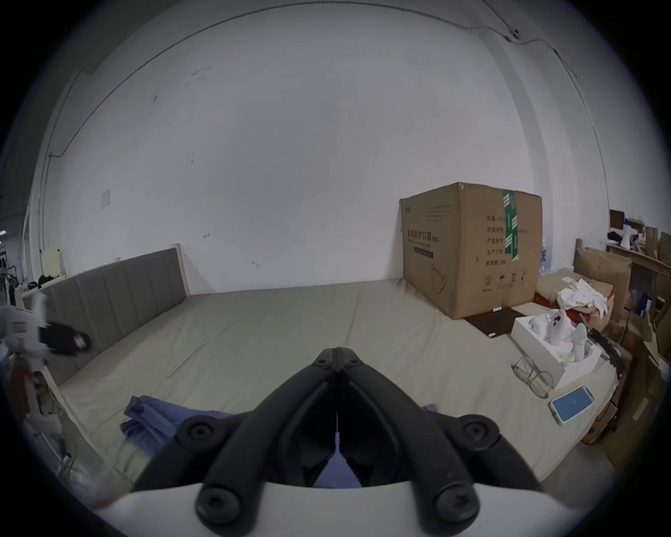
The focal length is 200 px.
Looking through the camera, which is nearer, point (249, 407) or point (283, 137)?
point (249, 407)

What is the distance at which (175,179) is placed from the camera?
3.352ft

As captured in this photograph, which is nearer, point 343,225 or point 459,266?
point 459,266

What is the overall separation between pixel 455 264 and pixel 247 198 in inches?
45.08

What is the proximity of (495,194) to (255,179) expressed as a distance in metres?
1.23

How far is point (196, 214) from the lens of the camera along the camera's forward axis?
1.09 m

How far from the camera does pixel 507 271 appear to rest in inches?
23.61

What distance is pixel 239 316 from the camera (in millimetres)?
811

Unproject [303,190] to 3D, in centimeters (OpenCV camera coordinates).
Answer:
(-18.9, -46.1, 109.2)

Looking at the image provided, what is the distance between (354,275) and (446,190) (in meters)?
0.74

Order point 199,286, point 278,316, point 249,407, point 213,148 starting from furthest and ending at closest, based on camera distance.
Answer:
point 199,286
point 213,148
point 278,316
point 249,407

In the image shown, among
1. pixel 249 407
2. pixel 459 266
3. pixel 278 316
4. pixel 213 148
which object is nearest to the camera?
pixel 249 407

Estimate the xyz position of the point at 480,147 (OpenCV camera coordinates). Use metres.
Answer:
(1.058, -0.885, 1.008)

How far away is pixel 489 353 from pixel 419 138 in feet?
4.06

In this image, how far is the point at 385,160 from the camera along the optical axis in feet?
3.48

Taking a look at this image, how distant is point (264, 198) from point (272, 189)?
76 millimetres

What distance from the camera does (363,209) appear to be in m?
1.13

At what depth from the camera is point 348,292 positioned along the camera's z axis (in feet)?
3.39

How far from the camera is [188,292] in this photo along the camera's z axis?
1171 mm

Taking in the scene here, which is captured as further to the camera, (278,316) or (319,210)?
(319,210)

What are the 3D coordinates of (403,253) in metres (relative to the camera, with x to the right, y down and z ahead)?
(0.422, -0.095, 1.190)

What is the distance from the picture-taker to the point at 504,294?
622 mm

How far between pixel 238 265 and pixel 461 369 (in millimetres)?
1255
